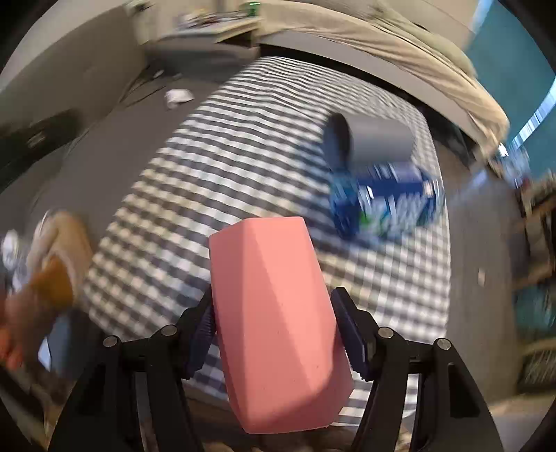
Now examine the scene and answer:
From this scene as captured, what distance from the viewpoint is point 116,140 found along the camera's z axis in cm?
48.9

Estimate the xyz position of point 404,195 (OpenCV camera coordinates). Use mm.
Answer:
(105, -31, 154)

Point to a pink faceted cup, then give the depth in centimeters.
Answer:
[274,313], 8.5 centimeters

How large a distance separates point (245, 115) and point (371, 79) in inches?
55.55

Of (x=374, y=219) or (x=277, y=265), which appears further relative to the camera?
(x=374, y=219)

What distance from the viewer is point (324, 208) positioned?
0.216 m

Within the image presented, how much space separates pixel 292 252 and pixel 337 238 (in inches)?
4.47

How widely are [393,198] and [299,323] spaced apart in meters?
0.125

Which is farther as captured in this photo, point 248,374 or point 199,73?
point 199,73

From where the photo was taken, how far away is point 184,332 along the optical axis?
73 mm

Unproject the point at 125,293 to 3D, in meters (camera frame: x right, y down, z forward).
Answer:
(-0.143, 0.056, 0.158)

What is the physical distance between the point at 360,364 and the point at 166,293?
162 millimetres

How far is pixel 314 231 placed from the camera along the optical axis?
0.205m

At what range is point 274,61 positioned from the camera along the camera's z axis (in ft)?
1.171

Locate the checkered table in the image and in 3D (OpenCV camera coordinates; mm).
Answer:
(226, 146), at (-61, -103, 236)

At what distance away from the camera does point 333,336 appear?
0.291 feet

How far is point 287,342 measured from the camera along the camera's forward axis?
7.9 centimetres

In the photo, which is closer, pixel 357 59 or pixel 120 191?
pixel 120 191

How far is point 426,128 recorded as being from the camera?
0.332 m
